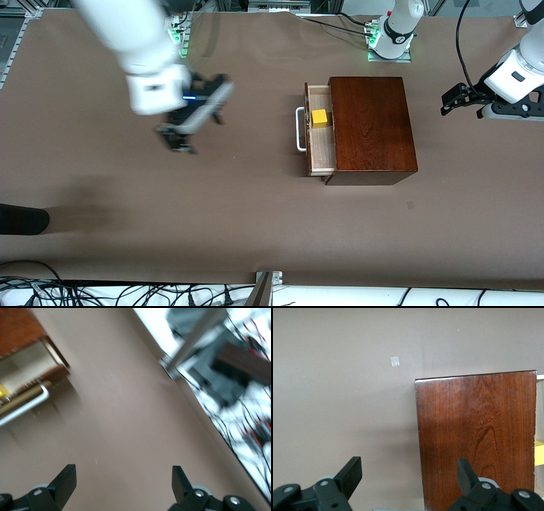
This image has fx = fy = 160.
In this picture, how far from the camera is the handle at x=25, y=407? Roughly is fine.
457 mm
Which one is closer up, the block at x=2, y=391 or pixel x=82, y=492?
the block at x=2, y=391
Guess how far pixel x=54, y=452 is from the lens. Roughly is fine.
580 mm
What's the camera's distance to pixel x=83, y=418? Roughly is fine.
605 mm
